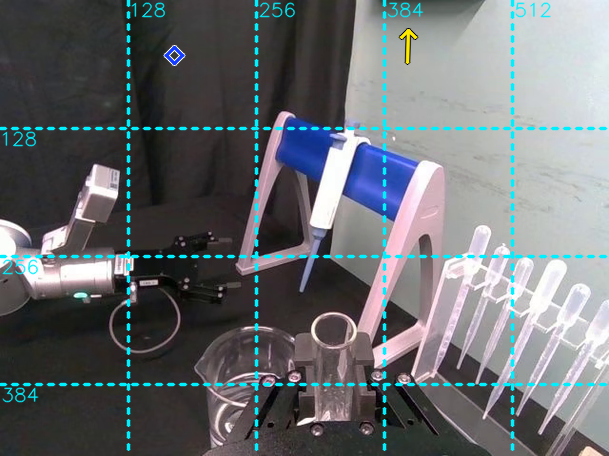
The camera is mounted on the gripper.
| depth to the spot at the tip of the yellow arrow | 80.2 cm |
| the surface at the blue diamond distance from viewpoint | 76.0 cm |
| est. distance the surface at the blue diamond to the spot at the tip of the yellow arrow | 49.7 cm |
